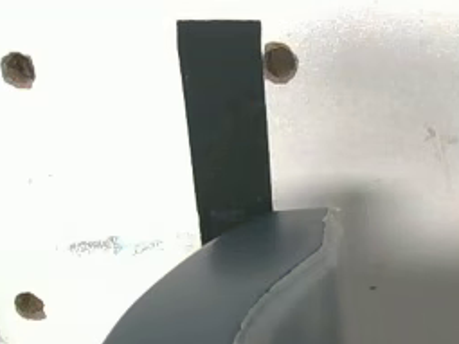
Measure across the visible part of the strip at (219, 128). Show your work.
Actual span ≈ 2.0 cm
Edge pixels: (188, 132), (267, 124)
Span in the image = sqrt((267 - 188)^2 + (132 - 124)^2) = 79 px
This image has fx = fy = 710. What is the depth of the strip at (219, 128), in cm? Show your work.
Depth = focal length * actual span / span in the image = 710 * 2.0 / 79 = 18.0 cm
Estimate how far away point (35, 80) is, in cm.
17.1
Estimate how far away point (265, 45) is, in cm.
16.5
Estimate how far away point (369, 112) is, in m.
0.17
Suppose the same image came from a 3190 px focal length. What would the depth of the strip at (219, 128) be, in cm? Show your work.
Depth = focal length * actual span / span in the image = 3190 * 2.0 / 79 = 80.8 cm
